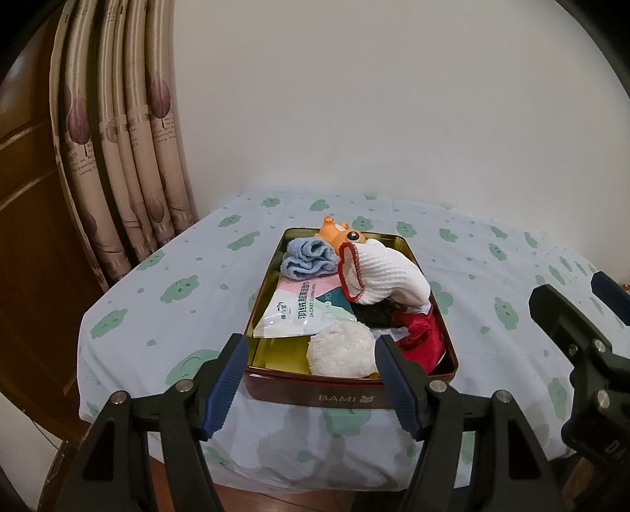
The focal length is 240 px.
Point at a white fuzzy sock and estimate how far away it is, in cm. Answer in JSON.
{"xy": [375, 272], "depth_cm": 22.1}
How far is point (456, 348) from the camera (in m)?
0.23
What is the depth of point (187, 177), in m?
0.74
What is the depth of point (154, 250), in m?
0.72
